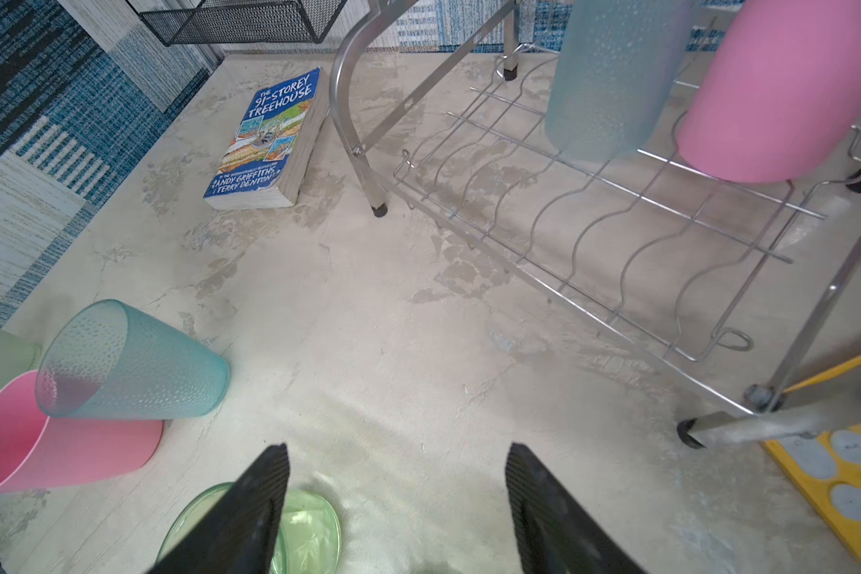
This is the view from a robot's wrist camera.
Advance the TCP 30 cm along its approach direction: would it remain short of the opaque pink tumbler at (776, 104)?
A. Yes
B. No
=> B. No
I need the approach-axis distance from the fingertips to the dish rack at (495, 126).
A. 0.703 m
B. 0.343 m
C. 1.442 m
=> B. 0.343 m
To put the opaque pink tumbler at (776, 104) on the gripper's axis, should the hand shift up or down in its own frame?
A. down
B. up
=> B. up
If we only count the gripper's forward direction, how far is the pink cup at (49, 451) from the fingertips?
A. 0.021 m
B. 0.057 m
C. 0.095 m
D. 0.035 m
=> C. 0.095 m
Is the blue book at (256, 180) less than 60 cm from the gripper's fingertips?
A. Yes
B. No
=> A. Yes
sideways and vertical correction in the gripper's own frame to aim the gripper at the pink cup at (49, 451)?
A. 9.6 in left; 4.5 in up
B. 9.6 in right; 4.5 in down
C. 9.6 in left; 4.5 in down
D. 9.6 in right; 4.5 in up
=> C. 9.6 in left; 4.5 in down
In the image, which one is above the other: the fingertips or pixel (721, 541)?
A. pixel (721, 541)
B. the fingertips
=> B. the fingertips
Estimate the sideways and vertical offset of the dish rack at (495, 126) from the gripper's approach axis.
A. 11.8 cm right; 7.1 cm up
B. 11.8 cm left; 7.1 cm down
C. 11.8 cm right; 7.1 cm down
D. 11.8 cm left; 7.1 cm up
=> A. 11.8 cm right; 7.1 cm up
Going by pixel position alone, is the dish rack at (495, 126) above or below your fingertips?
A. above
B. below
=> A. above
